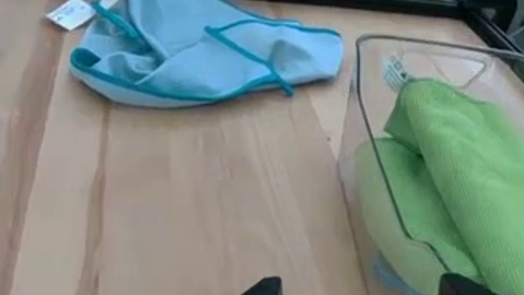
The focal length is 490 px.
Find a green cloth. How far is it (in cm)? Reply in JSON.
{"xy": [485, 214], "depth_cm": 29.3}
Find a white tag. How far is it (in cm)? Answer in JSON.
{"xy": [74, 12], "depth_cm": 50.7}
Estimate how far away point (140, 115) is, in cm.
41.7
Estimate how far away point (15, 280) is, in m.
0.283
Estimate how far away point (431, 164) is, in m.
0.332
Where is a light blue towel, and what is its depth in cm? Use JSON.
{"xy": [145, 56], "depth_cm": 45.6}
